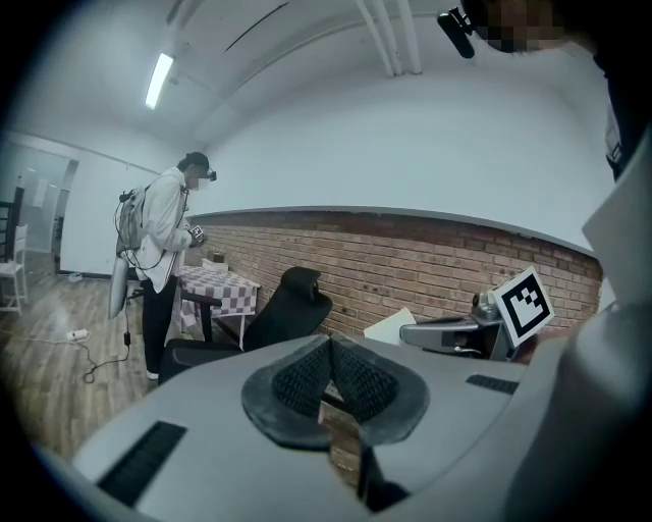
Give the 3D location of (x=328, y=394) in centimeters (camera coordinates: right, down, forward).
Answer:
(0.9, 100.6, 93.2)

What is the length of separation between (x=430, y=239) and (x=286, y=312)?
0.918 metres

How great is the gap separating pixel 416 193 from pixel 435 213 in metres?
0.146

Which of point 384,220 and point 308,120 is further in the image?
point 308,120

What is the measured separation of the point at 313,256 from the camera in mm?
1109

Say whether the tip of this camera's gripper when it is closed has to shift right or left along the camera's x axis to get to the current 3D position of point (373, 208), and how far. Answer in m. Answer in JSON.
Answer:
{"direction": "right", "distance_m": 0.255}

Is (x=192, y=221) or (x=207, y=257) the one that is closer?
(x=207, y=257)

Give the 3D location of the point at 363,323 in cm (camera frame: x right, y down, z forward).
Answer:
(22.3, 40.1, 90.3)

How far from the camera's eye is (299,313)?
2.577 feet

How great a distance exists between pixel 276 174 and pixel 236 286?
3.237 feet

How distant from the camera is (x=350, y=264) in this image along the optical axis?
0.977 m

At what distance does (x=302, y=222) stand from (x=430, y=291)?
998 mm

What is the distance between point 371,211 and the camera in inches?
34.72

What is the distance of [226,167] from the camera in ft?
5.599

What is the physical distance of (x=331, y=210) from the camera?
3.310 feet

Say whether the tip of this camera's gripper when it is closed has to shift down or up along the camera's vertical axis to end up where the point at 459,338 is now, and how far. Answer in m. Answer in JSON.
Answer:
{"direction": "down", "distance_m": 0.041}

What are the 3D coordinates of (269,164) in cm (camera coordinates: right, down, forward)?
(-54.2, -88.9, 126.0)

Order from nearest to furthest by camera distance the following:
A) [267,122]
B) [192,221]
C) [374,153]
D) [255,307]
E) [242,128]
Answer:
[374,153] → [255,307] → [267,122] → [242,128] → [192,221]

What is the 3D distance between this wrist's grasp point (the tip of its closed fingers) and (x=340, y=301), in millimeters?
905

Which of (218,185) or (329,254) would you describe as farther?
(218,185)

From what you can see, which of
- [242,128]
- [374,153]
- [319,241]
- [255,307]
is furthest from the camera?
[242,128]

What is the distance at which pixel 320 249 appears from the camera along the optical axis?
1088 millimetres

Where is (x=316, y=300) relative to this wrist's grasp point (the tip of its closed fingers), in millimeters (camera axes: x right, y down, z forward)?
(-66, 164, 688)

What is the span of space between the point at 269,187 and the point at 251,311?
109.6cm

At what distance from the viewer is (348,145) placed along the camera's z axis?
35.66 inches

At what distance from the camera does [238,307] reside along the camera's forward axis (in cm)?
112.4

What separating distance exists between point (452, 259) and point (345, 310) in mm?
705
